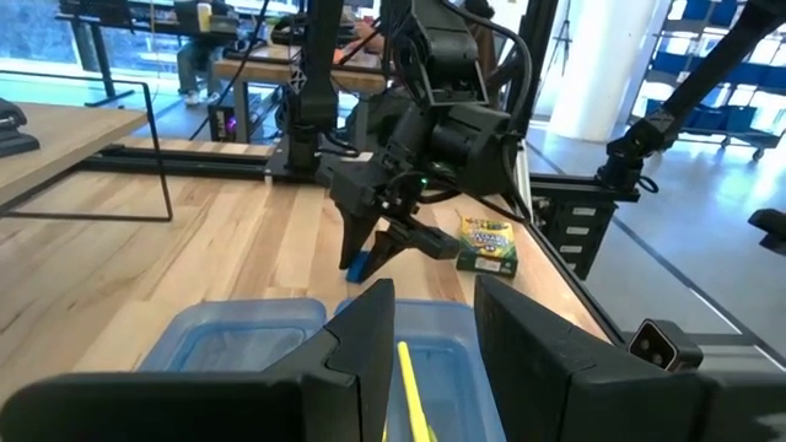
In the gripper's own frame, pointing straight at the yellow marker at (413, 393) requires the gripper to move down.
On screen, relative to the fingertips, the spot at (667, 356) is lower.
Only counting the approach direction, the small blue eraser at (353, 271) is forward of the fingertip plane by 32.3 cm.
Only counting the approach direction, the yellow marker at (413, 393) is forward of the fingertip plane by 16.0 cm.
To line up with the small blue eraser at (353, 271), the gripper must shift left.
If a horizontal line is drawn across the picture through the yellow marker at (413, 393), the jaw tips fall above it.
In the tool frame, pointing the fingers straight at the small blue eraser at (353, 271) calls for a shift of 6.3 cm to the left and 15.5 cm down.
